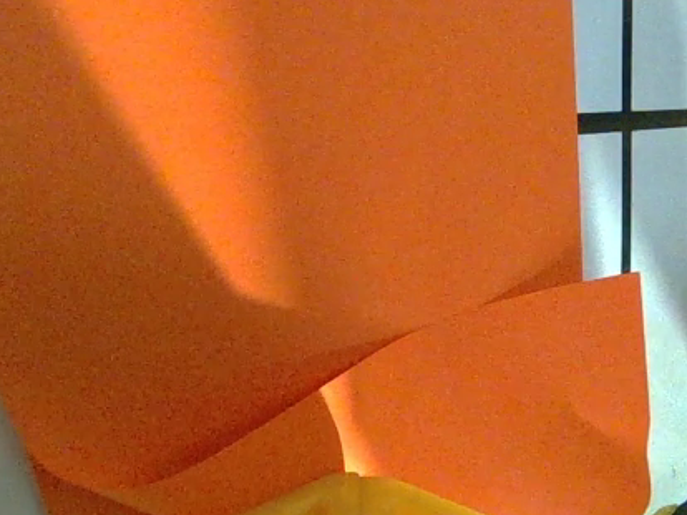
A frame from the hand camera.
Question: Where along the depth axis is the spot at pixel (x=48, y=88), counting from the camera? Reply in plain English.
Answer: Looking through the camera, the spot at pixel (x=48, y=88) is about 6.5 cm away.

Question: Could you work out the distance between the spot at pixel (x=407, y=492) and the spot at pixel (x=638, y=303)? Reply in plain English.
Answer: The straight-line distance between the spot at pixel (x=407, y=492) and the spot at pixel (x=638, y=303) is 8.0 cm.

Question: depth from camera for the spot at pixel (x=166, y=147)
Reply in plain English.
Answer: The distance from the camera to the spot at pixel (x=166, y=147) is 7.2 cm.

Question: Say whether the spot at pixel (x=638, y=303) is located less than 20 cm from the camera that shot this. Write 1 for yes and 0 for no.
Answer: 1

Question: Is the spot at pixel (x=80, y=39) at less than 16 cm from the camera? Write 1 for yes and 0 for no.
Answer: 1

Question: What's the depth of the spot at pixel (x=516, y=218) in this frame? Reply in plain English.
Answer: From the viewpoint of this photo, the spot at pixel (x=516, y=218) is 11.3 cm away.

Question: Need depth of the spot at pixel (x=407, y=492) from the camera. Reply in plain English.
Answer: The spot at pixel (x=407, y=492) sits 8.4 cm from the camera.

